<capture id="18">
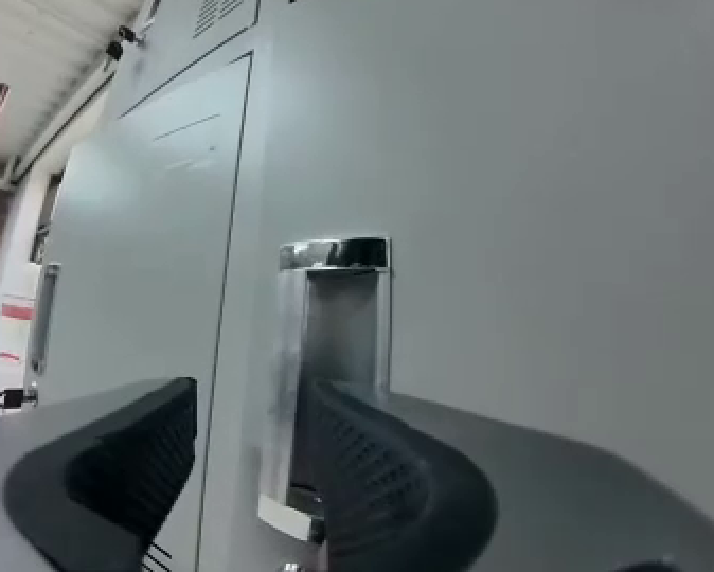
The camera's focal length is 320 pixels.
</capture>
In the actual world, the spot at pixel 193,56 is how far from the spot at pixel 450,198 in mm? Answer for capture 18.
252 millimetres
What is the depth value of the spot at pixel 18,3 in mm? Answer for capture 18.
702 millimetres
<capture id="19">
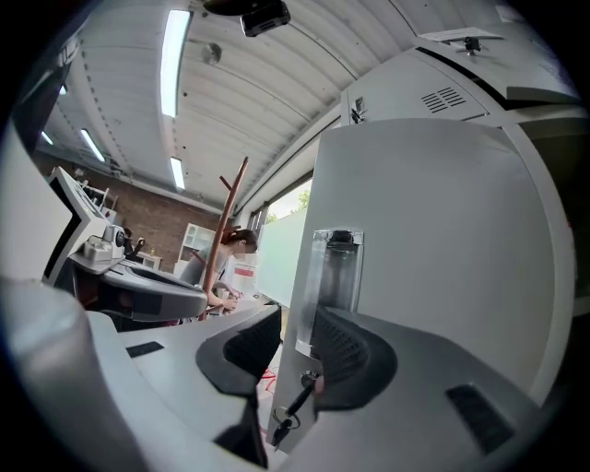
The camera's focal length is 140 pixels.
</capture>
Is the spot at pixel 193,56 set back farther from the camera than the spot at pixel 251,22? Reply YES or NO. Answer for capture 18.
YES
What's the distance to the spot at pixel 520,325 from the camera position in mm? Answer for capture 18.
97 millimetres
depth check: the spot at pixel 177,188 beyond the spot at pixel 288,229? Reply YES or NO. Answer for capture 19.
YES
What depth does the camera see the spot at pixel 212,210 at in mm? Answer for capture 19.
3964 millimetres
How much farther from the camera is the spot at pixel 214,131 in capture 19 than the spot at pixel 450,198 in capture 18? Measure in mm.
1526 millimetres
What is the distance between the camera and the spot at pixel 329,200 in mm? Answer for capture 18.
128 millimetres
